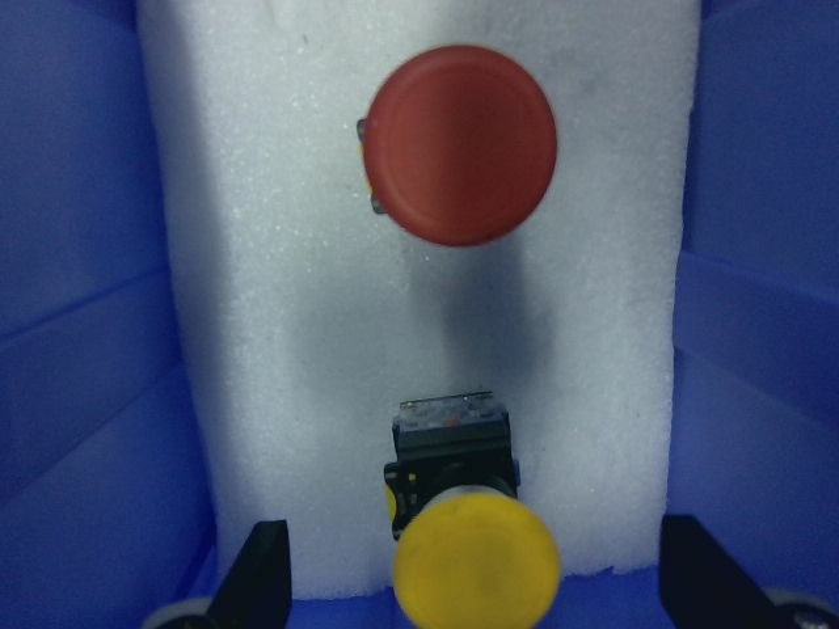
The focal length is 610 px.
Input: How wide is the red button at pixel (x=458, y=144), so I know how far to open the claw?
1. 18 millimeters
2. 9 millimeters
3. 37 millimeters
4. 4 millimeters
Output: 3.
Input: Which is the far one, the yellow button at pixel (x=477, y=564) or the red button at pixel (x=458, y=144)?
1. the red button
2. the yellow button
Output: 2.
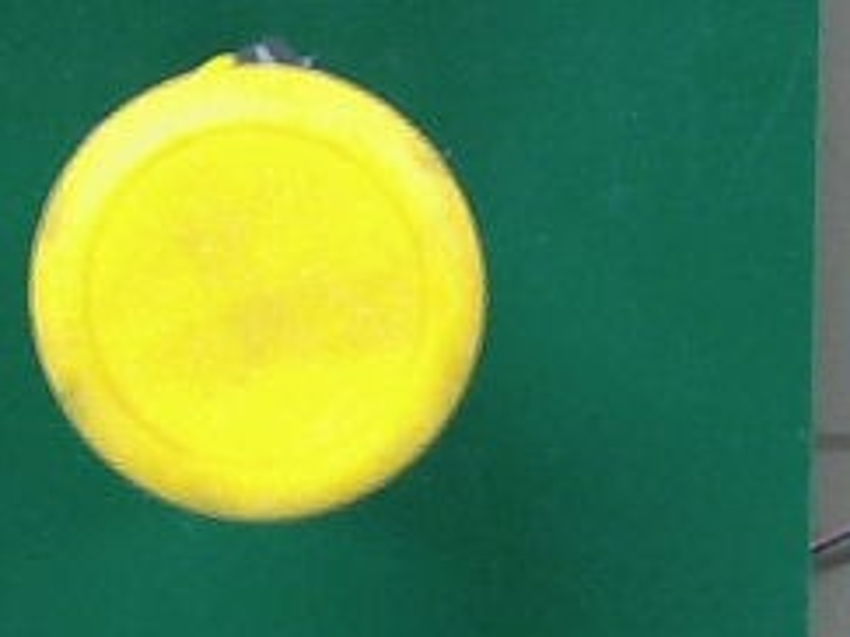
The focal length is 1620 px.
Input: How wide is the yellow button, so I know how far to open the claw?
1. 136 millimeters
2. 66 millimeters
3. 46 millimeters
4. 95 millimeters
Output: 3.
